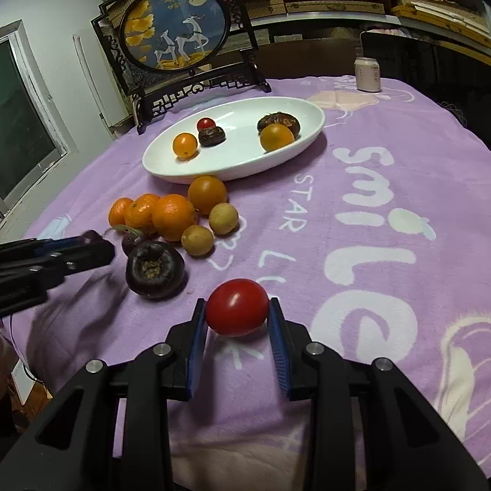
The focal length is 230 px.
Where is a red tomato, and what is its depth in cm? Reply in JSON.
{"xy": [237, 307], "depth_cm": 10.5}
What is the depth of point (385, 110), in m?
0.296
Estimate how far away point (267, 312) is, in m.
0.112
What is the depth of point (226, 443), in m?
0.084
